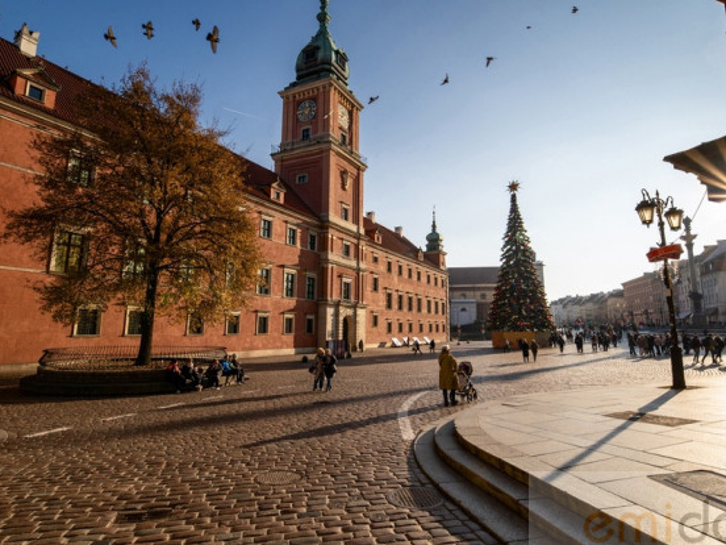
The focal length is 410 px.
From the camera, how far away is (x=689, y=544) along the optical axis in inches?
123

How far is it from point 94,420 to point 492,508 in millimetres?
9306

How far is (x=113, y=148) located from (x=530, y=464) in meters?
17.5

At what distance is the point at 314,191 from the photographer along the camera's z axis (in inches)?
1507

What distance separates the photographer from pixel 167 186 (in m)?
16.5

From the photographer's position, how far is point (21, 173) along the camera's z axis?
18835mm

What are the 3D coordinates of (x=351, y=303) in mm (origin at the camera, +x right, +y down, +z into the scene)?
(-1053, 2859, 38850)

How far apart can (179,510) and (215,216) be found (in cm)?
1389

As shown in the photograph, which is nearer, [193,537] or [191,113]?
[193,537]

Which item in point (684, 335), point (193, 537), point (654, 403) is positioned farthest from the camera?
point (684, 335)

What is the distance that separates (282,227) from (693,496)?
31014 millimetres

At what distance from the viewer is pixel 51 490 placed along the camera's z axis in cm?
527

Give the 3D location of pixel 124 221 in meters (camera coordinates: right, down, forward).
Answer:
(-9.85, -2.11, 17.07)

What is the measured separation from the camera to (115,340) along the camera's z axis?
21871 millimetres

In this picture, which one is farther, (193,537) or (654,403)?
(654,403)

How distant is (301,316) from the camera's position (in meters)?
34.6

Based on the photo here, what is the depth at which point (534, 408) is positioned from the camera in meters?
9.30

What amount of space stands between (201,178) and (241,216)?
2130 millimetres

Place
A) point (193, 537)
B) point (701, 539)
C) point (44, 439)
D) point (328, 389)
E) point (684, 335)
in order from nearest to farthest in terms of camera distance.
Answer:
point (701, 539) → point (193, 537) → point (44, 439) → point (328, 389) → point (684, 335)

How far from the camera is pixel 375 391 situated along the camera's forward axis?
46.9ft

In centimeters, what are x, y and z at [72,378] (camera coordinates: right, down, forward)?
(-940, 342, 1347)

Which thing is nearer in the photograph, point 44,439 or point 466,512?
point 466,512

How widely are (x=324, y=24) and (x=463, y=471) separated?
45952 mm
